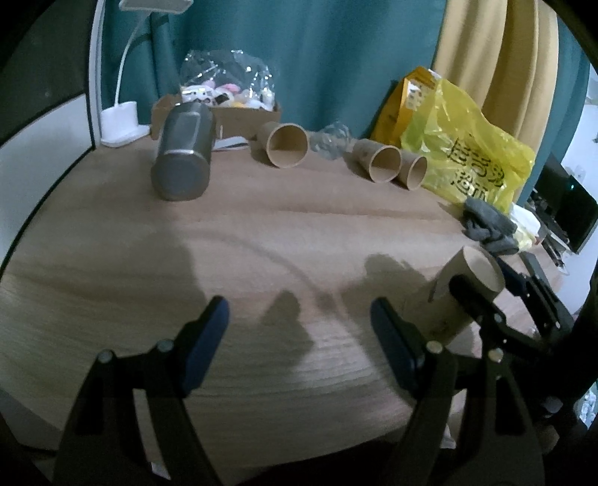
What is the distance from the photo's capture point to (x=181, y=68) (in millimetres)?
315

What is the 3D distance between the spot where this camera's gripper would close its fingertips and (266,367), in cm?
5.4

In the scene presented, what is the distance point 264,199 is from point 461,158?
42.9 cm

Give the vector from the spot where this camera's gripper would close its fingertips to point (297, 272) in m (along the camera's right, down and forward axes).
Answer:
(-0.001, -0.008, 0.074)

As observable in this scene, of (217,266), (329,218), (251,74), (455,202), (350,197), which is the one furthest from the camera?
(455,202)

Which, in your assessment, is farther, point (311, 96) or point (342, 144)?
point (311, 96)

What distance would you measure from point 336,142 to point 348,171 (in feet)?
0.210

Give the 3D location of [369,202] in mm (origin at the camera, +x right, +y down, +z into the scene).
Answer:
(106, -61, 326)

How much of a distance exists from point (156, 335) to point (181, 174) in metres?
0.162

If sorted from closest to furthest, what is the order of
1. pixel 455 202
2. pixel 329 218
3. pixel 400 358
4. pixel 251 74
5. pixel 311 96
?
1. pixel 400 358
2. pixel 329 218
3. pixel 251 74
4. pixel 455 202
5. pixel 311 96

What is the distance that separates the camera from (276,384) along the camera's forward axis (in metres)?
0.130

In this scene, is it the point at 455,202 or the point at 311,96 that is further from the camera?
the point at 311,96

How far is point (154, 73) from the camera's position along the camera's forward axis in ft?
1.017

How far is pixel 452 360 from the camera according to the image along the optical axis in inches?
2.42

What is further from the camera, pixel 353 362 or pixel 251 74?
pixel 251 74

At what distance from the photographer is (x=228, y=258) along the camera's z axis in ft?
0.649

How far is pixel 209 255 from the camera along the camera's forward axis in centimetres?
19.5

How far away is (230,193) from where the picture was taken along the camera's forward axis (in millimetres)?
268

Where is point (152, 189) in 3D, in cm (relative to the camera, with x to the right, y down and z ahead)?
(-18.6, -6.8, 24.4)

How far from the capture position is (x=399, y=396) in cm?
13.4

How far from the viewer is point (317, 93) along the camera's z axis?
1.558 ft

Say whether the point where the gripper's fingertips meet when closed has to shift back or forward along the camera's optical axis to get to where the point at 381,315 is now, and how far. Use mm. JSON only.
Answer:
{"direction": "back", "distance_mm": 32}

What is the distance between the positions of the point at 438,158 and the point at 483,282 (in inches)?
15.12

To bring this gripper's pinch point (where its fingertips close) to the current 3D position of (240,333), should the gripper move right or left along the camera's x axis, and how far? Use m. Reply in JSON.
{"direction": "left", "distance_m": 0.041}

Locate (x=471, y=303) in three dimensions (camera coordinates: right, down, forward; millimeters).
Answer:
(116, 40, 118)

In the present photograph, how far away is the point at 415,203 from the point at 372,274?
0.220 meters

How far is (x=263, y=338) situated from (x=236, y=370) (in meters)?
0.031
